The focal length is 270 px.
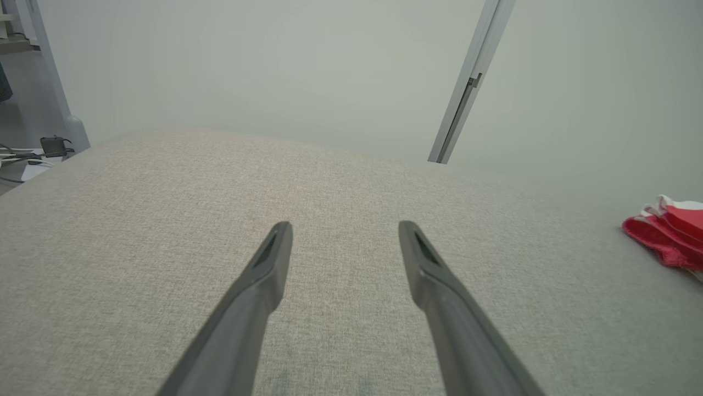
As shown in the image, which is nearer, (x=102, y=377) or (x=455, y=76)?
(x=102, y=377)

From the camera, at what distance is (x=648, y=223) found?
0.302 m

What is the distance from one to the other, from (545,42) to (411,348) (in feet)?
1.814

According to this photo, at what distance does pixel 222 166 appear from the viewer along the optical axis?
0.295 metres

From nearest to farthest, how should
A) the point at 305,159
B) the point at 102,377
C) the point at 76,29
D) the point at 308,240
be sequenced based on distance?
the point at 102,377 < the point at 308,240 < the point at 305,159 < the point at 76,29

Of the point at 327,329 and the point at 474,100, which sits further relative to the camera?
the point at 474,100

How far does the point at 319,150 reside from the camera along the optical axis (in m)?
0.367

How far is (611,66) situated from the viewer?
468 millimetres

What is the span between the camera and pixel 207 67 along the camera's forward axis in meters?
0.522

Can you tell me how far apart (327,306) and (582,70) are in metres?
0.609

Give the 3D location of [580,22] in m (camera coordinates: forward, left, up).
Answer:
(0.434, -0.395, 0.288)

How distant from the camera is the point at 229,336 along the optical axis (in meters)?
0.062

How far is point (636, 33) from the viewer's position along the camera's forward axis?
436 mm

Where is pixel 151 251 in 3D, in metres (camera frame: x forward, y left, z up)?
(0.194, 0.144, -0.043)

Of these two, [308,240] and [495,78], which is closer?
[308,240]

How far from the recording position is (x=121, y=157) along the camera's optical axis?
28.9cm

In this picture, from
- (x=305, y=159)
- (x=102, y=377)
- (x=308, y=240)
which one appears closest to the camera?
(x=102, y=377)

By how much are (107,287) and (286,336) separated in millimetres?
120

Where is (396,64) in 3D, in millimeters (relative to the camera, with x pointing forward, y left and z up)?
(498, -89, 236)

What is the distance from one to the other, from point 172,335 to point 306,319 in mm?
77

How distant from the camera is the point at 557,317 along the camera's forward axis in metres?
0.203

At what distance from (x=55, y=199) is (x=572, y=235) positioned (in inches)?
20.02

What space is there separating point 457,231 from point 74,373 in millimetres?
285
